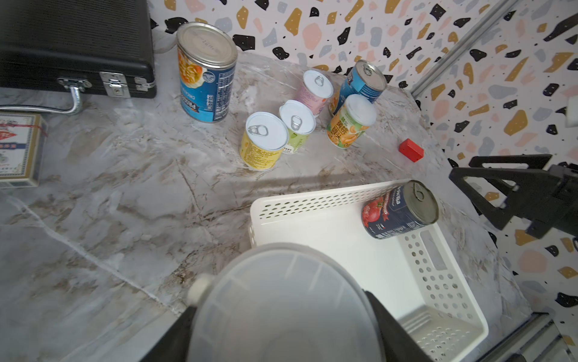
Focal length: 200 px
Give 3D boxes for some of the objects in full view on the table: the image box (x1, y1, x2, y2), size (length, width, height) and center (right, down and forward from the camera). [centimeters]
yellow can: [240, 112, 289, 171]; [7.4, 7.1, 6.1]; [-4.7, -5.9, 36.0] cm

